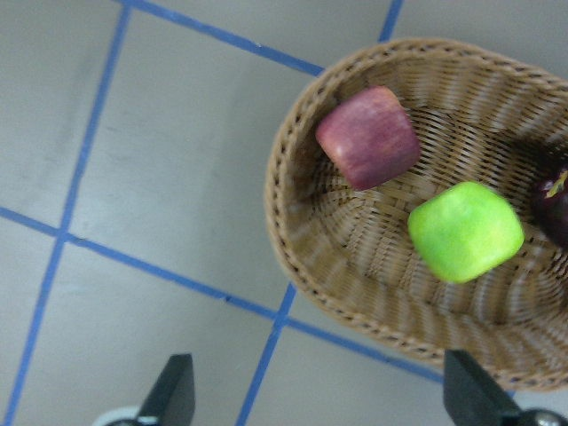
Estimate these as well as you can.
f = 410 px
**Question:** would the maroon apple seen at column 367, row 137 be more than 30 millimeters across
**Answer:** yes

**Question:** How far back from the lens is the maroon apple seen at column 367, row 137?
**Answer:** 303 millimeters

